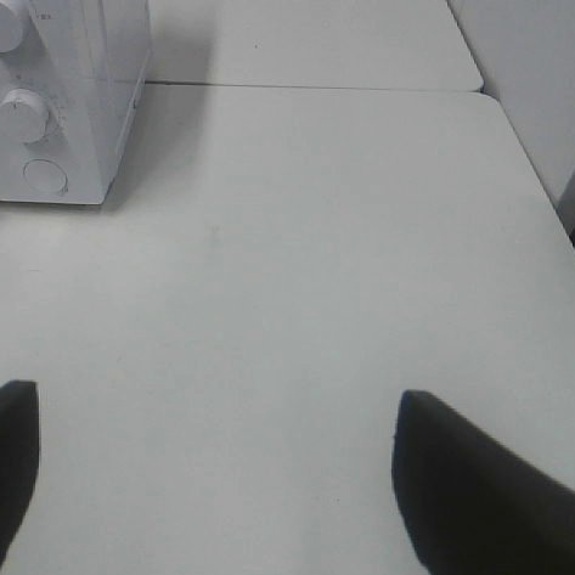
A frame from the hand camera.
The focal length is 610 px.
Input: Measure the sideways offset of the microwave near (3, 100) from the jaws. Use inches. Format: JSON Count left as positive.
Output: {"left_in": 6.2}
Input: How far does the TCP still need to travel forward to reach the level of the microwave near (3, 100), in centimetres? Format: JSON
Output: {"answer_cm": 37.8}
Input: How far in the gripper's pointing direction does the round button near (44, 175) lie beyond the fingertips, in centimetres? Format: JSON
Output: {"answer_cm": 40.8}
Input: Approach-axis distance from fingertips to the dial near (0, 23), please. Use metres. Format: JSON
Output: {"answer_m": 0.338}
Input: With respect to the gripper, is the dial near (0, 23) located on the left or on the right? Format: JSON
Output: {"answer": "left"}
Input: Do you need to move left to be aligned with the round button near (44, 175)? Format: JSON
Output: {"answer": true}
